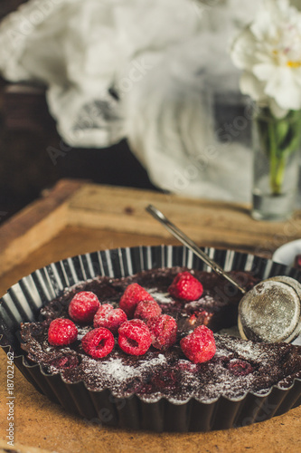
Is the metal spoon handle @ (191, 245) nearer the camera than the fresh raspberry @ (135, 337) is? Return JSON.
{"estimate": false}
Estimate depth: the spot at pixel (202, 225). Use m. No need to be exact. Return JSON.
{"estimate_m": 0.65}
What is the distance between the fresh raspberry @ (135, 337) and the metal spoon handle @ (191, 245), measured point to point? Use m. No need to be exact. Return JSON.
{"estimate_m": 0.10}
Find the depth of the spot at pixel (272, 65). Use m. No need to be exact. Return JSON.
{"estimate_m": 0.56}
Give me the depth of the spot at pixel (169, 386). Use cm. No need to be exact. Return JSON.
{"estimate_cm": 40}
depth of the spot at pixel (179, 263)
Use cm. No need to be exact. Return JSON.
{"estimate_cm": 52}
